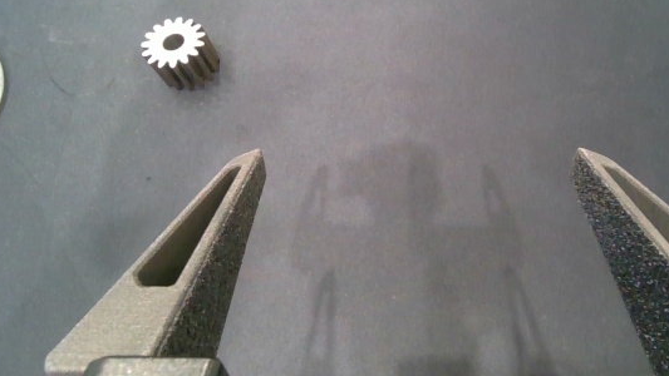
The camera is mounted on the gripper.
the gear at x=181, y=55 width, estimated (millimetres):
40
